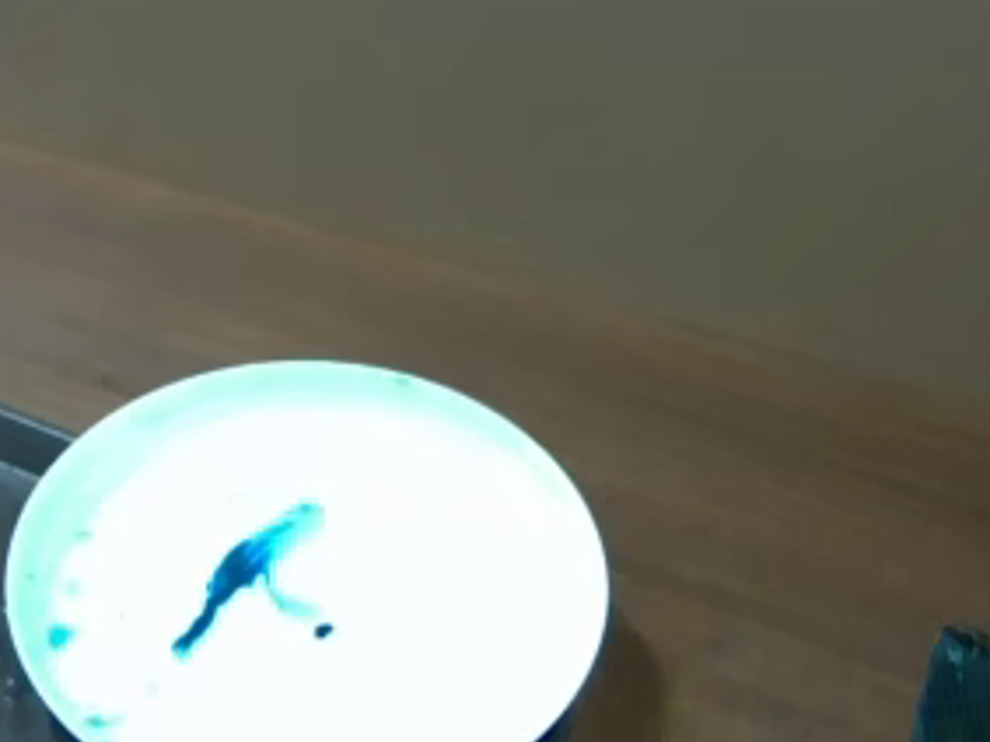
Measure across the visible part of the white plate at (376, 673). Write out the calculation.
Physical size ≈ 17.8 cm
Edge pixels: (8, 596), (606, 596)
Apparent size = 606 - 8 = 598 px
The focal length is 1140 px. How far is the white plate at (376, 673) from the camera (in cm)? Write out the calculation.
Distance = focal length * physical size / apparent size = 1140 * 17.8 / 598 = 33.9 cm
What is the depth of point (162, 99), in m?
0.70
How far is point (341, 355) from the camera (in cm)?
54.5
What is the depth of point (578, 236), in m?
0.63
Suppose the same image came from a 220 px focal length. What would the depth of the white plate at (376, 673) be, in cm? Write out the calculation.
Distance = focal length * physical size / apparent size = 220 * 17.8 / 598 = 6.5 cm
